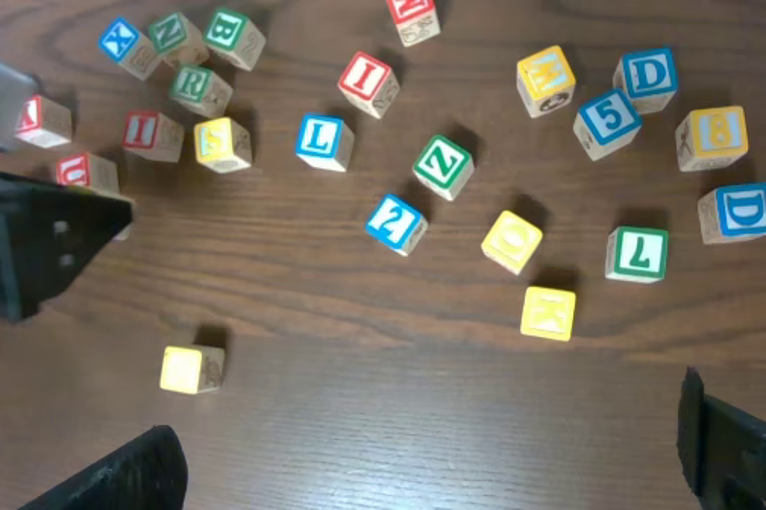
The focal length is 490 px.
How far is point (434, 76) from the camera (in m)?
0.37
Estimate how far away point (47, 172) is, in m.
0.43
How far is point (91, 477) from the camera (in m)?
0.07
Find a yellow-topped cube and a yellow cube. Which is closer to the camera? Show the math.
Yellow-topped cube: pixel (223, 138), depth ~ 36.3 cm
Yellow cube: pixel (546, 316), depth ~ 30.8 cm
Depths: 30.8 < 36.3
Answer: yellow cube
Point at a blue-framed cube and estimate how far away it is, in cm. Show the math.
Location: (398, 225)
Endpoints: (374, 210), (419, 239)
Apparent size = sqrt((419 - 374)**2 + (239 - 210)**2) = 54 px
True size ~ 3.6 cm
Distance from the camera = focal length * true size / apparent size = 490 * 3.6 / 54 = 32.7 cm
